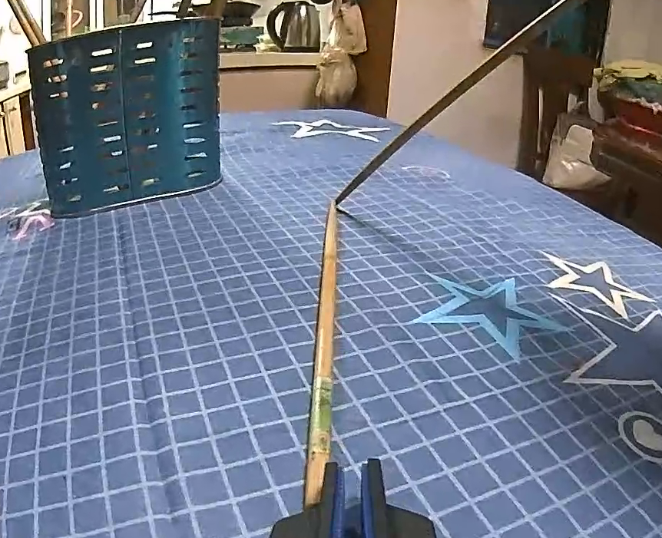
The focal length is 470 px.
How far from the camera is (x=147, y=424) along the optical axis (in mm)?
148

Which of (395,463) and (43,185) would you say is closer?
(395,463)

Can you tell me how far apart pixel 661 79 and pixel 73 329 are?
7.057 feet

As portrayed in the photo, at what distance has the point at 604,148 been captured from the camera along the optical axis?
855 mm

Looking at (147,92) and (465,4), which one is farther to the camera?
(465,4)

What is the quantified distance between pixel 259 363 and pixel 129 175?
230 millimetres

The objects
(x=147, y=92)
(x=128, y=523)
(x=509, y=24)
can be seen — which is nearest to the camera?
(x=128, y=523)

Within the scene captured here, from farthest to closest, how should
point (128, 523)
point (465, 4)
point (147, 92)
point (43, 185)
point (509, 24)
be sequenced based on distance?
1. point (509, 24)
2. point (465, 4)
3. point (43, 185)
4. point (147, 92)
5. point (128, 523)

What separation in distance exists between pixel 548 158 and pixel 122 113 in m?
1.719

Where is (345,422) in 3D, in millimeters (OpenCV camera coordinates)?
(5, 51, 152)

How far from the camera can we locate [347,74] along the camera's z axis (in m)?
1.407

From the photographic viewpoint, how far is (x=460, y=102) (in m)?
1.534

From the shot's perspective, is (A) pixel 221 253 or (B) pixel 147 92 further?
(B) pixel 147 92

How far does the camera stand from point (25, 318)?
205 millimetres

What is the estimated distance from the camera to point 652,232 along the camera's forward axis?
80.3 centimetres

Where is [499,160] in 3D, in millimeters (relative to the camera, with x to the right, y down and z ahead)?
(635, -441, 1712)

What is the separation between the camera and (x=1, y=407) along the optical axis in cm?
15.0

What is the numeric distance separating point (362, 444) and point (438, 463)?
0.083 feet

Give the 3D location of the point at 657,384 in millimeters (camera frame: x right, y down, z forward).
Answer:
(148, 45, 172)

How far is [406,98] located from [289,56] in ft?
1.403

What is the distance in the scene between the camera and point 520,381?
0.173 m

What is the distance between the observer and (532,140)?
5.466 feet

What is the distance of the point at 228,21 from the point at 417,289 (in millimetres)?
2104
